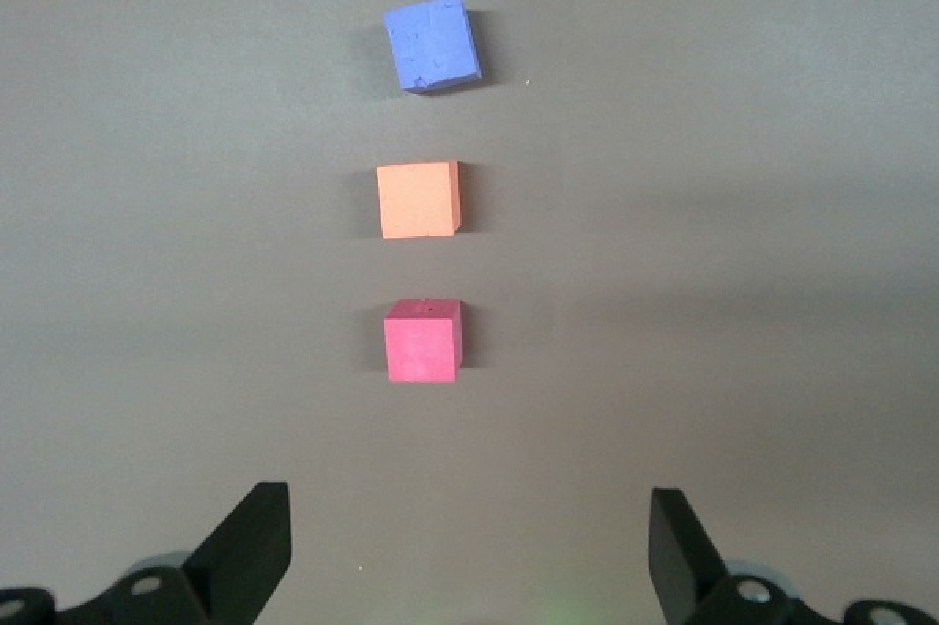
**which way to nudge the arm for the orange block seen at (418, 194), left or right**
left

**Where is the orange block seen at (418, 194) vertically relative to where my hand is pointing, in the wrist camera image?**
4.4 inches up

